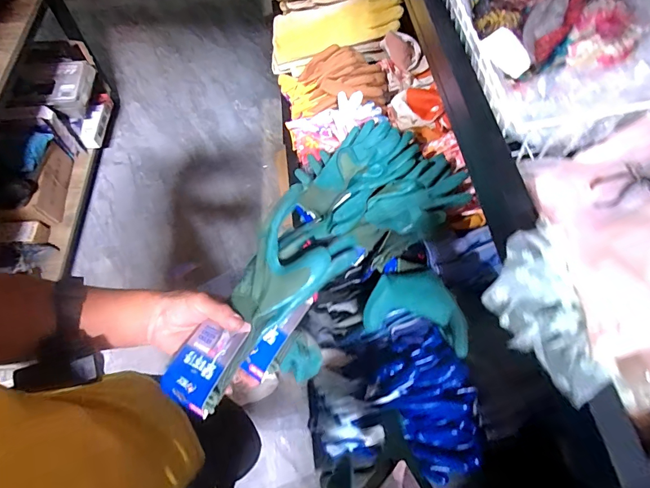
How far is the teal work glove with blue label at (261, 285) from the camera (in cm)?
42.2
